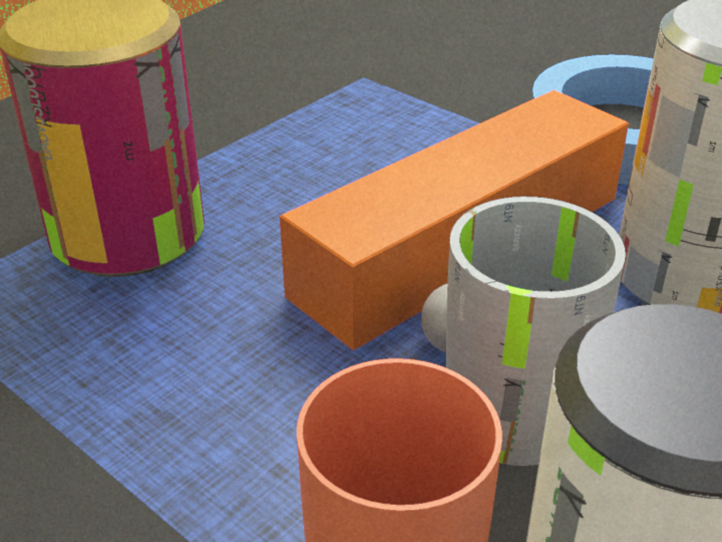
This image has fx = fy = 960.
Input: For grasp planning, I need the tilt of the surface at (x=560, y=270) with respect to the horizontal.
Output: about 89 deg
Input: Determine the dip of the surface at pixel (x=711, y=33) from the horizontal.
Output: about 0 deg
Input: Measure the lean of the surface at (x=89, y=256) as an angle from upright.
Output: about 0 deg
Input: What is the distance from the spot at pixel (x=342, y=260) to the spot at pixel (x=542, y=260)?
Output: about 0.077 m
